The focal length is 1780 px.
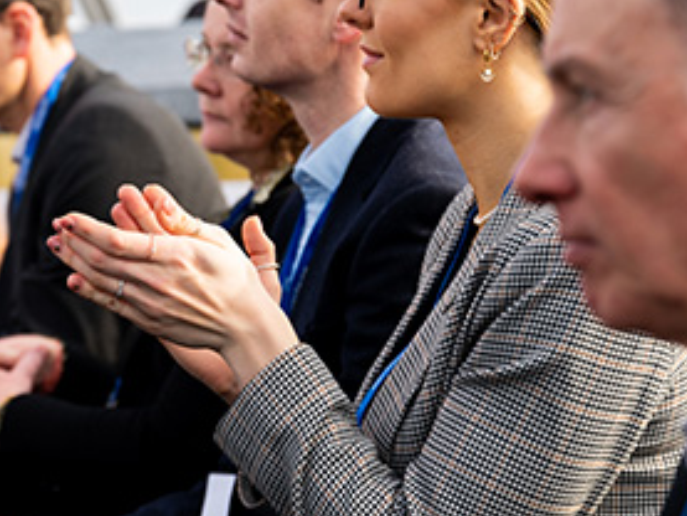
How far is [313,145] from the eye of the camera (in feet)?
8.65

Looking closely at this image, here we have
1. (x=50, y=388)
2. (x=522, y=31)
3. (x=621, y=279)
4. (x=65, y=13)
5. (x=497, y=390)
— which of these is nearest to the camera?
(x=621, y=279)

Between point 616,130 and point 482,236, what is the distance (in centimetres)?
71

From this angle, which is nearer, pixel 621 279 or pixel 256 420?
pixel 621 279

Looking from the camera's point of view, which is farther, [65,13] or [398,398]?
[65,13]

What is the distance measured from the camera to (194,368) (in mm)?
2010

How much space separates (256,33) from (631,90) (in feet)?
5.05

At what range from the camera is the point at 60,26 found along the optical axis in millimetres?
3751

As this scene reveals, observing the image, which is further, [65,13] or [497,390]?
[65,13]

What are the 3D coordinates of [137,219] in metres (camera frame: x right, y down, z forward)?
(-0.22, -0.04, 1.88)

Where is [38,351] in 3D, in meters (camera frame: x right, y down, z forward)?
(-0.52, 0.16, 3.01)

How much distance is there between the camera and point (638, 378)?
1.62 metres

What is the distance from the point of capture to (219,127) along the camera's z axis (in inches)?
118

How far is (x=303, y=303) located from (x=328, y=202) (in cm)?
16

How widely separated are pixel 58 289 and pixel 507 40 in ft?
4.52

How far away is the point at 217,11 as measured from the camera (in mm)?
2939

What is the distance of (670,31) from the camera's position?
1.09m

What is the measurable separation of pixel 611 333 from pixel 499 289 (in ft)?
0.43

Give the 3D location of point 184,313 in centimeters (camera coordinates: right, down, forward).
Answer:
(-16, 6, 182)

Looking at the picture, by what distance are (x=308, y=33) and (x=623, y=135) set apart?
59.3 inches

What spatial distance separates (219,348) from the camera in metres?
1.83

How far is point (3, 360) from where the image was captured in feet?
9.84

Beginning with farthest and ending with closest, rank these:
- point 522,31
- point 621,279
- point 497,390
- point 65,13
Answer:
point 65,13
point 522,31
point 497,390
point 621,279
